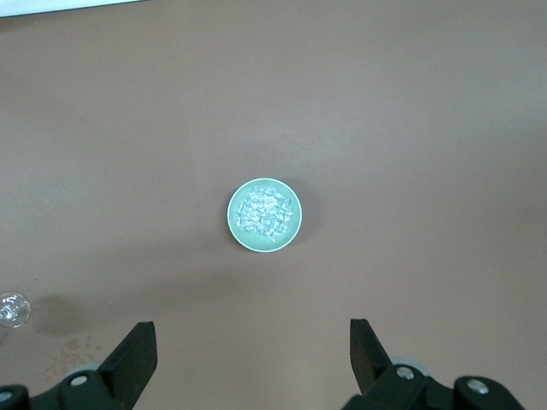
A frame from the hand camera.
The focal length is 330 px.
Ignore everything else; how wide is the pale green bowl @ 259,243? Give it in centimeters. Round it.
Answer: approx. 13 centimetres
